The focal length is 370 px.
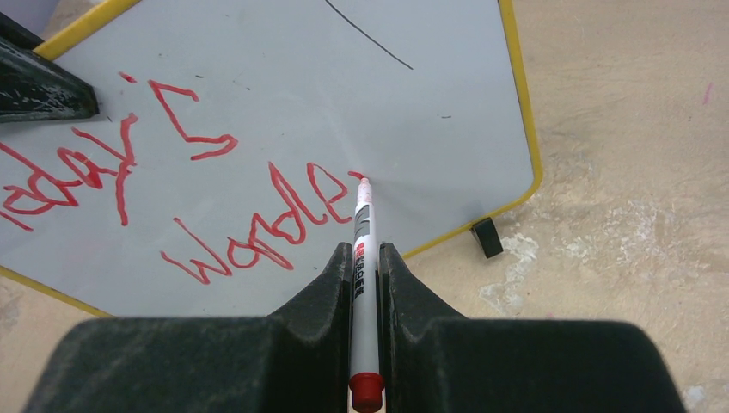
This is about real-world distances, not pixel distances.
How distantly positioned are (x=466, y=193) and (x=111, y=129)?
19.0 centimetres

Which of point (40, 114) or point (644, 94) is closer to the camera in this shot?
point (40, 114)

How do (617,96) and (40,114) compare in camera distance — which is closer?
(40,114)

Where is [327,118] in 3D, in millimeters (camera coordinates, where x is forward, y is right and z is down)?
(182, -22, -45)

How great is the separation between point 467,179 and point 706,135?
172 millimetres

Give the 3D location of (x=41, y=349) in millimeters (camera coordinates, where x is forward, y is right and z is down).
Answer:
(384, -344, 143)

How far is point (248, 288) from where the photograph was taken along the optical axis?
0.842ft

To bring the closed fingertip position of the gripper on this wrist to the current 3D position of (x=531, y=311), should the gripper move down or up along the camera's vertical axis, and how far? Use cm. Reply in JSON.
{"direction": "down", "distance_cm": 4.0}

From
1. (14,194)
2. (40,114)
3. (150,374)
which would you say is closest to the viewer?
(150,374)

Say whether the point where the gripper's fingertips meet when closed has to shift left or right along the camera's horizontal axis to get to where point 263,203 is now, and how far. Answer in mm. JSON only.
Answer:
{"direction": "left", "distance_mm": 59}

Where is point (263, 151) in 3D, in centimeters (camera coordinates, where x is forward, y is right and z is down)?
(18.8, -5.4, -3.0)

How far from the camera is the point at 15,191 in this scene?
0.17 metres

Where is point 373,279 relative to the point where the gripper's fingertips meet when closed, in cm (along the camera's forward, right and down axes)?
(-3.3, 0.2, -0.5)

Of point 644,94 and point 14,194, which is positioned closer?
point 14,194

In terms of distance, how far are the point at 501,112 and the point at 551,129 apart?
0.366 ft

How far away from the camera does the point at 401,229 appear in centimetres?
24.4

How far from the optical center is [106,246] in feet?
0.68

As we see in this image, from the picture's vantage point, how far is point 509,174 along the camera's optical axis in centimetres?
22.9

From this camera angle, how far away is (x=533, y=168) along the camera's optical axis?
230 millimetres

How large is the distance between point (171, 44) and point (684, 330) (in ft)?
1.01

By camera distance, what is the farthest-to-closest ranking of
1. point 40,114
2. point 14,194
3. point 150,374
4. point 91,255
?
point 91,255, point 14,194, point 40,114, point 150,374

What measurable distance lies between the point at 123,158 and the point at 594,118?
305mm

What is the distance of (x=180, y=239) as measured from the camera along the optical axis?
0.704 ft

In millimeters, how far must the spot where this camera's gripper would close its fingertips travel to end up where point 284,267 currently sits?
116

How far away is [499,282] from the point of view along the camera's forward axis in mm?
262

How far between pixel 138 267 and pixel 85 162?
3.00 inches

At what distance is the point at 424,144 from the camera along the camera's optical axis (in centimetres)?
20.3
